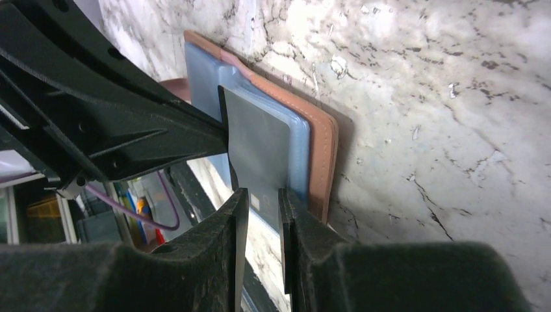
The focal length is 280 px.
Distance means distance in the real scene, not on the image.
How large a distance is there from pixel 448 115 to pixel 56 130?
0.583 feet

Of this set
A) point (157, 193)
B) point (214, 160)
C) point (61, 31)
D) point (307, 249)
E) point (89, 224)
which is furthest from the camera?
point (89, 224)

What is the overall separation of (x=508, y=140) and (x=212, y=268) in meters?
0.078

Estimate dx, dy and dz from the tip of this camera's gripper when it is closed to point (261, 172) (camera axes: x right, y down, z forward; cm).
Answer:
(-0.2, -1.0, 1.1)

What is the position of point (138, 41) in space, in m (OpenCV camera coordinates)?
(-0.181, -0.150, 0.361)

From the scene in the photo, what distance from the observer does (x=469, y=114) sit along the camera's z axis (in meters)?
0.075

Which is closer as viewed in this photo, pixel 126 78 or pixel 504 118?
pixel 504 118

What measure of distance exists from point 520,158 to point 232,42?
14.7cm

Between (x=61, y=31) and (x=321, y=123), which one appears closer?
(x=321, y=123)

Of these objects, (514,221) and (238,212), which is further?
(238,212)

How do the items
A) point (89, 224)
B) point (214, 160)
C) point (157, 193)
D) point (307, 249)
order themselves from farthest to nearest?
point (89, 224)
point (157, 193)
point (214, 160)
point (307, 249)

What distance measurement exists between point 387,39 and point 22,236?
2.746 meters

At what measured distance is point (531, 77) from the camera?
0.206 ft

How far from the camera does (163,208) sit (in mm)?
661

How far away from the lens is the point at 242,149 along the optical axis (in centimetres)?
16.5

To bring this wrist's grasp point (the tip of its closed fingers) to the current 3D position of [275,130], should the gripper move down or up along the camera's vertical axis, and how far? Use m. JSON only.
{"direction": "up", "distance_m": 0.031}

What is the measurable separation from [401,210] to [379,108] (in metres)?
0.038

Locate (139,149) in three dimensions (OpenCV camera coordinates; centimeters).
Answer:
(-8.4, -0.5, 17.0)

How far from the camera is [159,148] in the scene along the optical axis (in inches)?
6.67

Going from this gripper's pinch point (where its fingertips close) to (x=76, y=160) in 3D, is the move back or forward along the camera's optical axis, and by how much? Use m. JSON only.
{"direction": "forward", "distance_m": 0.019}

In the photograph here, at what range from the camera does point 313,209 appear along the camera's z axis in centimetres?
13.9

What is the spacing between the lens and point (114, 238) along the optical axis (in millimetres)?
1941

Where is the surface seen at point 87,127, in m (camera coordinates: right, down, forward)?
(-0.106, -0.017, 0.155)

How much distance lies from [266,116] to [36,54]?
109 millimetres

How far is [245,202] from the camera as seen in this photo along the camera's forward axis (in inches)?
5.06

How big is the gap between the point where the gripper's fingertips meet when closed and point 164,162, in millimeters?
71

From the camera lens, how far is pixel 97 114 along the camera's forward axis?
150 mm
